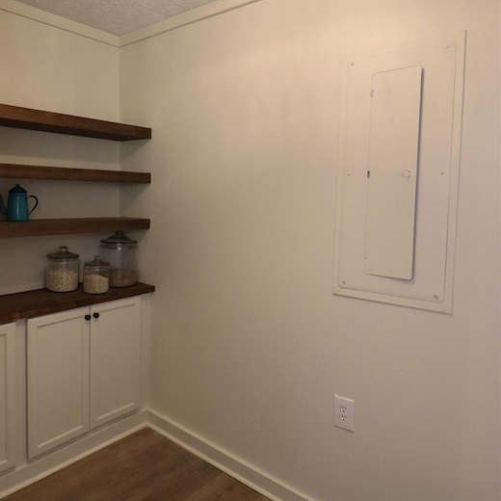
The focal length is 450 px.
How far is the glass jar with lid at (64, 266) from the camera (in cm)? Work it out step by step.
Endpoints: (62, 245), (62, 292)
Actual size ≈ 26.2 cm
Apparent size = 292 − 245 = 47 px
Distance = focal length × actual size ÷ apparent size = 450 × 26.2 ÷ 47 = 250.9 cm
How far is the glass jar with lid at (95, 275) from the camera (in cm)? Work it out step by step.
Endpoints: (96, 256), (96, 295)
Actual size ≈ 21.7 cm
Apparent size = 295 − 256 = 39 px
Distance = focal length × actual size ÷ apparent size = 450 × 21.7 ÷ 39 = 250.4 cm
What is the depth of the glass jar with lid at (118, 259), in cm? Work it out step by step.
Endpoints: (118, 231), (118, 288)
Actual size ≈ 35.0 cm
Apparent size = 288 − 231 = 57 px
Distance = focal length × actual size ÷ apparent size = 450 × 35.0 ÷ 57 = 276.3 cm
